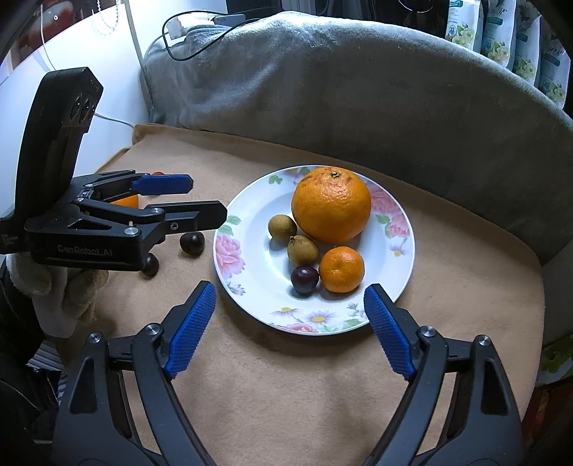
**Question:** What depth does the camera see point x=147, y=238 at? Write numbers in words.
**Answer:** nine centimetres

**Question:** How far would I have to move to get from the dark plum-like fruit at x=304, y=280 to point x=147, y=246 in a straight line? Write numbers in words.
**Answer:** twelve centimetres

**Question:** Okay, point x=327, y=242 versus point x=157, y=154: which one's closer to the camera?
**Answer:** point x=327, y=242

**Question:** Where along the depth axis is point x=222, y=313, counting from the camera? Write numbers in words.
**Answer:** eighteen centimetres

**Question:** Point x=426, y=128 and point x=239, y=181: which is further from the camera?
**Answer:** point x=239, y=181

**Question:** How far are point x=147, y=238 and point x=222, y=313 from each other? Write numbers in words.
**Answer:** eleven centimetres

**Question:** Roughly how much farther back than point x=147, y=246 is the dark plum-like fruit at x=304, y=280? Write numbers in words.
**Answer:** eight centimetres

